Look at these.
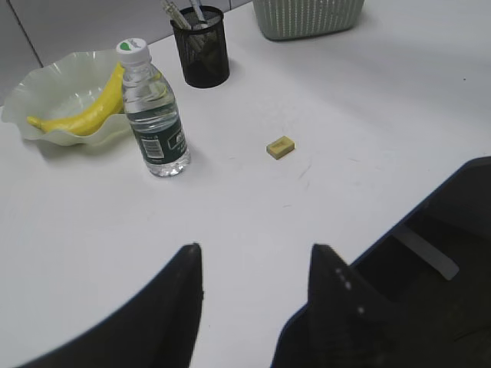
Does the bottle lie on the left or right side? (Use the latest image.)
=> Left.
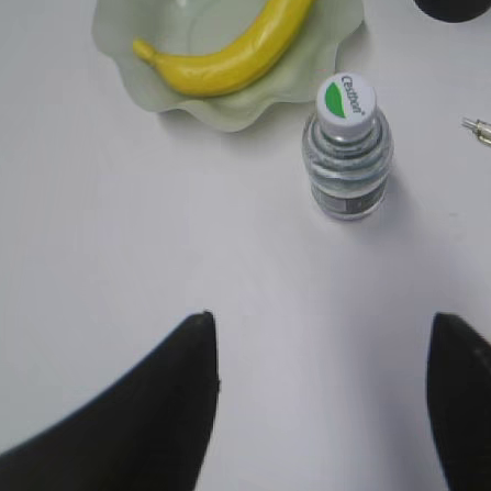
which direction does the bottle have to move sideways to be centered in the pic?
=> Left.
